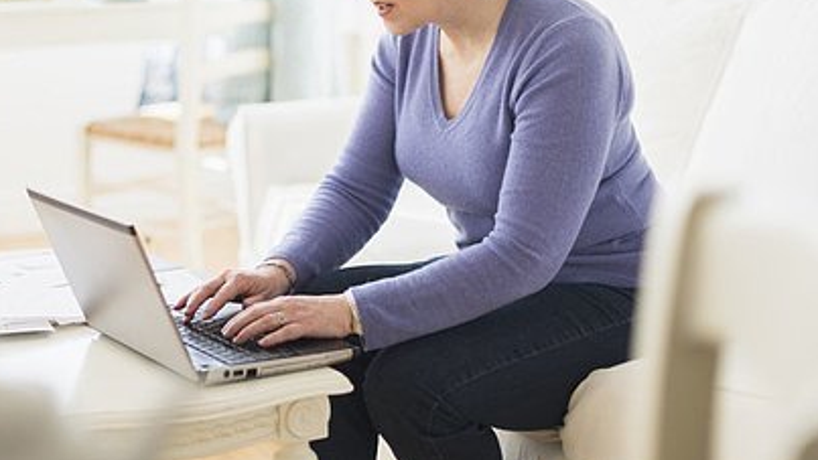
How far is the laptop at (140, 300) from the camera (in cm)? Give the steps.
Edges: (26, 192), (350, 360)
Actual size ≈ 41.0 cm
Size in pixels = √((350 − 26)² + (360 − 192)²) = 365 px
Focal length ≈ 1650 px
Depth = focal length × actual size ÷ size in pixels = 1650 × 41.0 ÷ 365 = 185.3 cm
